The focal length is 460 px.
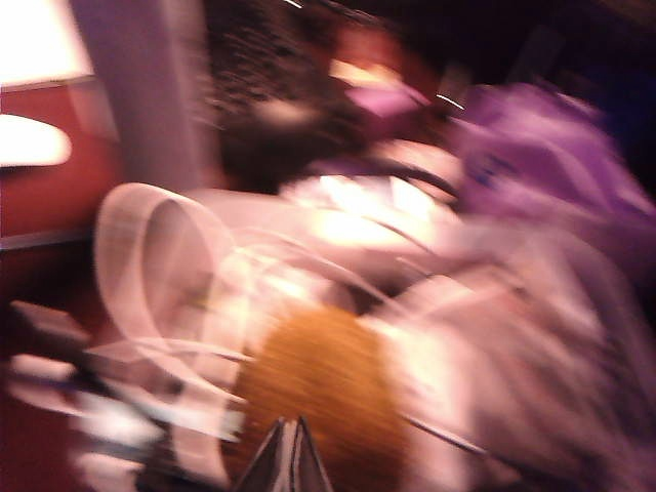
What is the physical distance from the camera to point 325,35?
1.680 ft

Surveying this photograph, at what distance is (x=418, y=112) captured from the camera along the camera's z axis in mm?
414

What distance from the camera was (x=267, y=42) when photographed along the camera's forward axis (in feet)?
1.526

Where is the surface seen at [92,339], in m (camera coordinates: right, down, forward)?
(-0.142, 0.056, 0.276)

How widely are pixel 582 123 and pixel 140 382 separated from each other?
300 mm

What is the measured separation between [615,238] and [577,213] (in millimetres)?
24

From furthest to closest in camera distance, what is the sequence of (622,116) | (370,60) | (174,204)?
1. (370,60)
2. (622,116)
3. (174,204)

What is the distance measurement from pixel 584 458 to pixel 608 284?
0.361 ft

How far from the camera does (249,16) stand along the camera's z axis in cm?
49.6

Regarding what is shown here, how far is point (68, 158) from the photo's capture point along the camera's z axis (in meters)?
0.376

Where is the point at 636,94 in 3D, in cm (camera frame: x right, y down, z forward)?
(26.2, -13.0, 40.6)

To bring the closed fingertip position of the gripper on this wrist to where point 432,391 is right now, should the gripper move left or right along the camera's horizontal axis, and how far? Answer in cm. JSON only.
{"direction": "right", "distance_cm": 4.9}

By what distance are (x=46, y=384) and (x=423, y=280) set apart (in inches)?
7.17

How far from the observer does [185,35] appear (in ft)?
0.835

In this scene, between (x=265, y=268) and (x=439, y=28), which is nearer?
(x=265, y=268)

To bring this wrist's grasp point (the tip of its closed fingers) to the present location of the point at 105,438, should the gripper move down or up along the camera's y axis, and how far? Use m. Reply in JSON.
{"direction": "down", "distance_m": 0.028}

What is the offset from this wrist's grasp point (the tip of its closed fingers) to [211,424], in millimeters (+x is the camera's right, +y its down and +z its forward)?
(-34, 26, 68)

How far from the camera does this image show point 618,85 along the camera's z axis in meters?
0.398

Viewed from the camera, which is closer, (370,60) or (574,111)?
(574,111)

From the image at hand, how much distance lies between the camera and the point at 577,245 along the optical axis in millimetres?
244

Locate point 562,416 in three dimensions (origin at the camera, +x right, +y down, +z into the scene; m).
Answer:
(0.077, 0.058, 0.158)

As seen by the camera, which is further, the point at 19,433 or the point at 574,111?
the point at 574,111

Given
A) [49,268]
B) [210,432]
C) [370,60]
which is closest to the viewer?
[210,432]

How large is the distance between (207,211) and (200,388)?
9.5cm

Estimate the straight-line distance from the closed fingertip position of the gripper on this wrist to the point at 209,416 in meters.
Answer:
0.082

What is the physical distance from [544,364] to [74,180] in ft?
1.145

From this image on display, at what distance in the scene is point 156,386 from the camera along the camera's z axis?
173 mm
